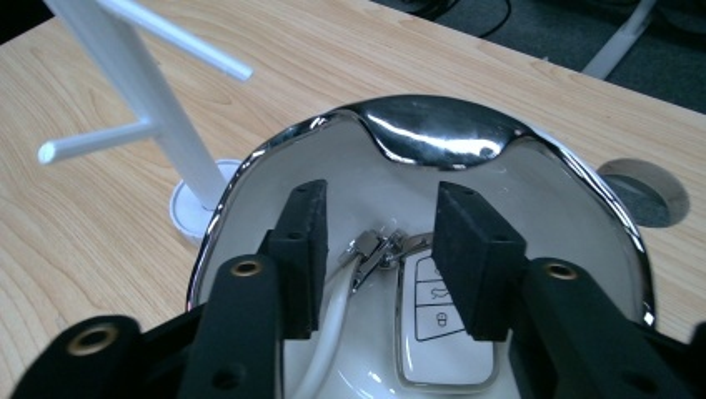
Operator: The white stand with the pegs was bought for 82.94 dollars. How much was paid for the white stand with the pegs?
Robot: 82.94 dollars
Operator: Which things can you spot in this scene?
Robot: Key fob with strap, chrome-rimmed dish, white stand, black gripper fingers, table
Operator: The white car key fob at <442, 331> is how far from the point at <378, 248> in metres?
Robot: 0.045 meters
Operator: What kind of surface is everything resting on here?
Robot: A light wood-grain tabletop
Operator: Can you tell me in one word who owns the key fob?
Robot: Unknown
